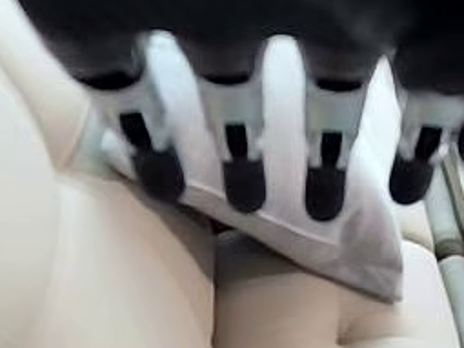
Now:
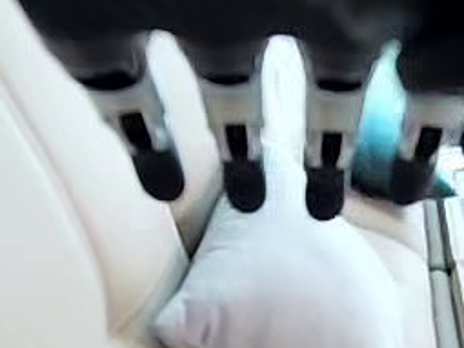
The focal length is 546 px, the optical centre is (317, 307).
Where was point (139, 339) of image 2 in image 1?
[91, 172]
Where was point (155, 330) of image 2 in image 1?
[105, 159]
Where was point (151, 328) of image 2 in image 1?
[101, 157]
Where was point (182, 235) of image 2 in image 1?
hidden
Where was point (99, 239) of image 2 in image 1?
[8, 61]
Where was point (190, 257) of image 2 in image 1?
hidden
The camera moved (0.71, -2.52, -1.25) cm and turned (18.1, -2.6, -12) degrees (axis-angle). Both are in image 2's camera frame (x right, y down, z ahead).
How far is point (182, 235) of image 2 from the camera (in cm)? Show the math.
Match in image 1: hidden, so can't triangulate
Depth by eye ≈ 56.7 cm
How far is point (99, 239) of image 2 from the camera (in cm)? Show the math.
Match in image 1: (8, 61)
Lens distortion: small
Without the rotation = (8, 61) rotated by (-18.1, 2.6, 12) degrees = (101, 202)
Shift in y = 202 − 239 = -37 px
Pixels from centre = 202 − 307 = -105 px
Depth = (focal length × move down − pixels from centre × move ahead) ÷ shift = (546 × (-2.52) − (-105) × (-1.25)) ÷ (-37) = (-1375.92 − 131.25) ÷ (-37) = -1507.17 ÷ (-37) = 40.7 cm
